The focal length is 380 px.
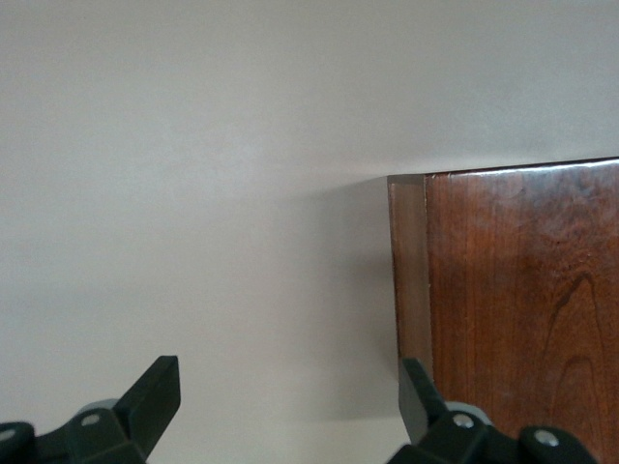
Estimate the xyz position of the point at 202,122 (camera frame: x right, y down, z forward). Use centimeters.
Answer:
(-16.9, -17.5, 57.5)

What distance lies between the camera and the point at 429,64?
555 millimetres

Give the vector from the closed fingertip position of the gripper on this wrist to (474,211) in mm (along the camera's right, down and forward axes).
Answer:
(173, -87, 210)

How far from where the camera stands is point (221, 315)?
2.031 ft

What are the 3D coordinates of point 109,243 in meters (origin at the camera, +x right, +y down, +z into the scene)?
(-0.330, 0.011, 0.606)

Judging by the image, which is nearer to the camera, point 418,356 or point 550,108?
point 418,356

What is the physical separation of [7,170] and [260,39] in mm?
452

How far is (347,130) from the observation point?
572 mm

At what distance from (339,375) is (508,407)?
11.21 inches

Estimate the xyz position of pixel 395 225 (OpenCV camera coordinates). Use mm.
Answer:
(121, -15, 552)

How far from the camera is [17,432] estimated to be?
0.319ft

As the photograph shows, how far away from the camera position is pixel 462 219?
0.376 metres

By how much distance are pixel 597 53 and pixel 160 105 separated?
0.658 metres

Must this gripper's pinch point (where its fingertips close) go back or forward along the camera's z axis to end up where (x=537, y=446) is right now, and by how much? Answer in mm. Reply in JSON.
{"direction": "back", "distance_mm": 71}

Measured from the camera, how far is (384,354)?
0.622m

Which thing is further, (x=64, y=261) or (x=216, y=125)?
(x=64, y=261)

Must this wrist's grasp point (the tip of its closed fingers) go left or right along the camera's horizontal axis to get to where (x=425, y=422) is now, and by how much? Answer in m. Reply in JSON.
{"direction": "right", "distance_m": 0.046}

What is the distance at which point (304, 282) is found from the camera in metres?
0.608

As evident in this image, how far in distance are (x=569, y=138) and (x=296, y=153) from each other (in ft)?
1.369

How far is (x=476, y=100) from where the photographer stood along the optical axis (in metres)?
0.561

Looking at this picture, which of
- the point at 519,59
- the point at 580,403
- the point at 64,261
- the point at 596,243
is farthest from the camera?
the point at 64,261

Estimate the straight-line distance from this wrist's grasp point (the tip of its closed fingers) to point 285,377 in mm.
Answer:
502

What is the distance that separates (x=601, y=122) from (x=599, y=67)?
3.14 inches

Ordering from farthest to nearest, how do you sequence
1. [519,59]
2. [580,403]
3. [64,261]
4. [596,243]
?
[64,261], [519,59], [580,403], [596,243]

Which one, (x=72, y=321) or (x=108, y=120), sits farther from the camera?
(x=72, y=321)

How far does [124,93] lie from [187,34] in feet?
0.432

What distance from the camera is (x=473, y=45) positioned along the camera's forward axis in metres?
0.550
